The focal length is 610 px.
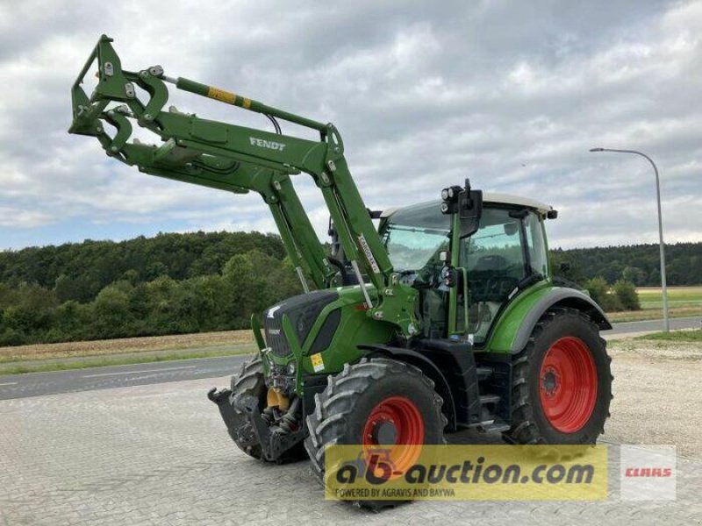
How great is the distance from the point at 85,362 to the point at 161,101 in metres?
19.6

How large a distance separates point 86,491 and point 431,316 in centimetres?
349

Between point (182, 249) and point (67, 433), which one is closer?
point (67, 433)

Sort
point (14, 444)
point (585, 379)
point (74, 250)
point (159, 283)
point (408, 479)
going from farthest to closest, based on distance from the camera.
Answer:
point (74, 250), point (159, 283), point (14, 444), point (585, 379), point (408, 479)

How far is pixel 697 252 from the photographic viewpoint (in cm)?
6562

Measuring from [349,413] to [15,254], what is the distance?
55153 millimetres

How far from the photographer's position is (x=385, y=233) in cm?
660

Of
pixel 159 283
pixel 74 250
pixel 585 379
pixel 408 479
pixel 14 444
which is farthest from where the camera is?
pixel 74 250

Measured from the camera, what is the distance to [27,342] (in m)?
36.8

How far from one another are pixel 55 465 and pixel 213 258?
50638mm

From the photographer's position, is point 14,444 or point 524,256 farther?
point 14,444

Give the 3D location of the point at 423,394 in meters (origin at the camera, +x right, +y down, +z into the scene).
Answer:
(0.58, 1.06, 4.88)

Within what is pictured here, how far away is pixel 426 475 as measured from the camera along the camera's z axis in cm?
491

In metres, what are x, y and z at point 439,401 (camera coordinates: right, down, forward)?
(0.73, 1.14, 5.02)

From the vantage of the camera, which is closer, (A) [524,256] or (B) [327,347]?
(B) [327,347]

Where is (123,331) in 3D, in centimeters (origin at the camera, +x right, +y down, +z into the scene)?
(-1499, 453, 4012)

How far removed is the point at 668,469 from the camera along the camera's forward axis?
5383mm

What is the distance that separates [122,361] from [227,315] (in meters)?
23.7

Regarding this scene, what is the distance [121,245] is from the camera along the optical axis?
54125 millimetres

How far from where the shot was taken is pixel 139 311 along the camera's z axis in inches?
1642

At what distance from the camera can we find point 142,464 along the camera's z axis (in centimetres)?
632

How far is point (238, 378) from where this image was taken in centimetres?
612

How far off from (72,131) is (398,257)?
3.21 metres
